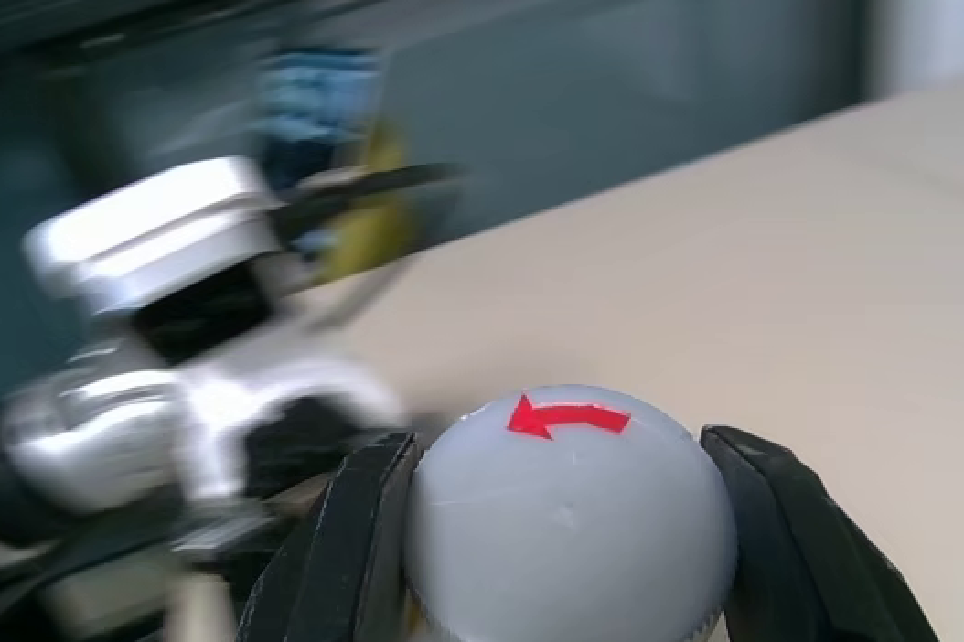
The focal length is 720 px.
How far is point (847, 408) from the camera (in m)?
0.383
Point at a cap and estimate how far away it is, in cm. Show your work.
Pixel: (567, 531)
Endpoints: (407, 544), (734, 544)
Size in the image = 734 − 407 = 327 px
True size ≈ 4.8 cm
Distance = focal length × true size ÷ size in the image = 720 × 4.8 ÷ 327 = 10.6 cm
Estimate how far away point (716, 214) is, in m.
0.611
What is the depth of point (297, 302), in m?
0.212
